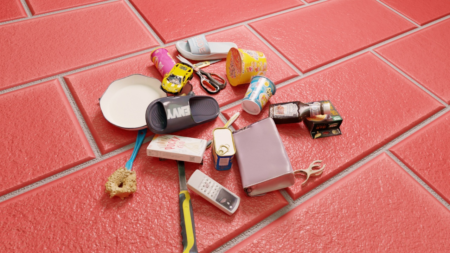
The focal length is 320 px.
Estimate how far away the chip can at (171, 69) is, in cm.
114.3
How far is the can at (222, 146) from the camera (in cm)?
94.2
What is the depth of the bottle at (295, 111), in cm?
105.4
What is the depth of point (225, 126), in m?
1.03
